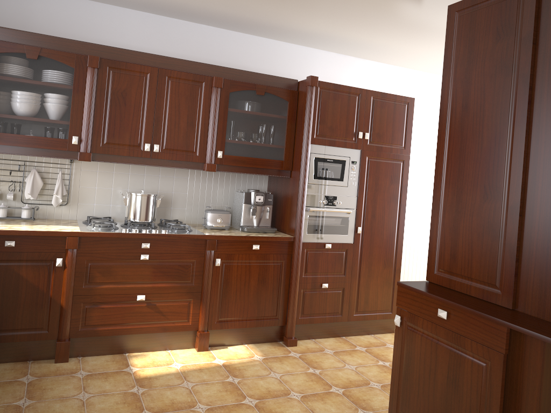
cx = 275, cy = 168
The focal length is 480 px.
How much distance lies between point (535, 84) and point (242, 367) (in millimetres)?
2379

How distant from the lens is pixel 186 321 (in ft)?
10.8

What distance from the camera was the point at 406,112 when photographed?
4.06 m

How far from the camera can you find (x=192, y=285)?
3.31m

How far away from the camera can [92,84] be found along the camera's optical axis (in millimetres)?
3097

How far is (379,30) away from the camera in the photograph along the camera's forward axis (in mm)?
3659

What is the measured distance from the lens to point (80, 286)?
301 cm

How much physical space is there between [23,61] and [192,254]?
5.40 feet

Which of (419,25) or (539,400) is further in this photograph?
(419,25)

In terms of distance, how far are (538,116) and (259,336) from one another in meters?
2.49

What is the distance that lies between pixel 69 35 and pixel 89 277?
1.76 metres

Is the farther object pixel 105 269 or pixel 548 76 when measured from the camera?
pixel 105 269

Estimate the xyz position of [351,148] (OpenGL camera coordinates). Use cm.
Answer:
(61, 16, -384)

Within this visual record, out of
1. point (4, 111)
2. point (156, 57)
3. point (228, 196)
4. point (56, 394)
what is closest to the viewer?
point (56, 394)

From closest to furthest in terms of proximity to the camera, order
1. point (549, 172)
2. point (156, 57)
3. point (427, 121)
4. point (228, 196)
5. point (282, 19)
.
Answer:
point (549, 172) → point (156, 57) → point (282, 19) → point (228, 196) → point (427, 121)

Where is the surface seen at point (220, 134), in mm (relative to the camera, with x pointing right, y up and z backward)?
(-401, 252, -3491)

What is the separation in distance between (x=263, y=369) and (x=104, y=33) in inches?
105

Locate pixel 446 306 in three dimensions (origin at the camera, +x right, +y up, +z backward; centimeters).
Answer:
(74, -59, -204)

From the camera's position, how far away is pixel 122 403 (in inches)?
98.8

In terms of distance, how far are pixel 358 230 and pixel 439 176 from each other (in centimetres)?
156

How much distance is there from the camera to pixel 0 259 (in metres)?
2.82

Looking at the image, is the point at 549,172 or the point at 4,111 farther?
the point at 4,111

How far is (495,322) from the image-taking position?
182cm
